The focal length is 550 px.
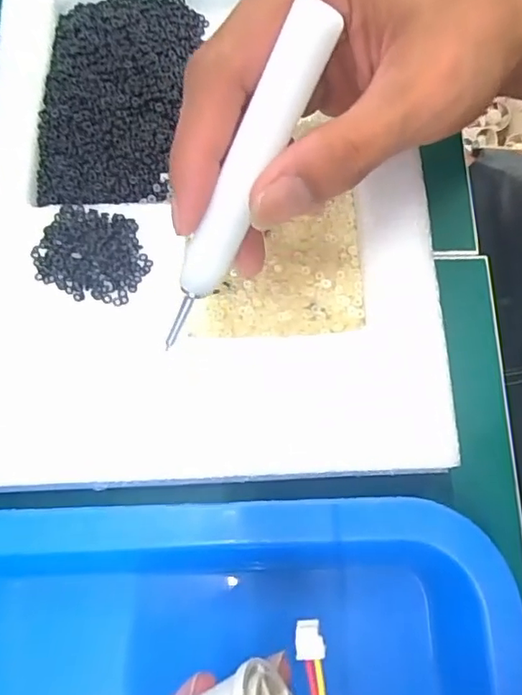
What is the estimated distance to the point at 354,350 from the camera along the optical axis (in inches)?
8.06

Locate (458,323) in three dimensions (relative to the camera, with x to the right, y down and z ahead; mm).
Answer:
(88, -11, 237)

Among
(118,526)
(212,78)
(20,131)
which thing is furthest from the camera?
(20,131)

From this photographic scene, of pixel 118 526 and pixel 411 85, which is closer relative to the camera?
pixel 411 85

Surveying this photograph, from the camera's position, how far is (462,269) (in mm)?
240

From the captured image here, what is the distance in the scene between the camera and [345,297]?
21.8cm

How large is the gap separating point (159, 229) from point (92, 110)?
0.222 ft

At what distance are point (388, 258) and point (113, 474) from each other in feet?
0.427

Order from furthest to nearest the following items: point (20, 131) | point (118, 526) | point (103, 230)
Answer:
point (20, 131) → point (103, 230) → point (118, 526)

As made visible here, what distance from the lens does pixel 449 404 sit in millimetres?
198

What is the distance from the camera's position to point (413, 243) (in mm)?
213

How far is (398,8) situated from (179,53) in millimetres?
126

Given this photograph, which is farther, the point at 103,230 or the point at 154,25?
the point at 154,25

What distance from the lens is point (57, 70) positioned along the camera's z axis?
242mm

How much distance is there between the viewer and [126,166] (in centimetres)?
23.3

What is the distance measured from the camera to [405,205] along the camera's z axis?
0.215m

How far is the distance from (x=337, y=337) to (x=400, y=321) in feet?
0.082

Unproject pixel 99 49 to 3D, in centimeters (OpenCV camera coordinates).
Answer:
(-7.4, -13.7, 24.4)

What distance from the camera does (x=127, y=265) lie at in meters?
0.213

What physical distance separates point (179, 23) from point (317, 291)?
152 millimetres

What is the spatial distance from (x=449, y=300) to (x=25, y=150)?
197 mm

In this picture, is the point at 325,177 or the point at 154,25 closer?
the point at 325,177

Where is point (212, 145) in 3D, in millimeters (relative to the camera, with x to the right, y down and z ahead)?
(-15, -61, 161)
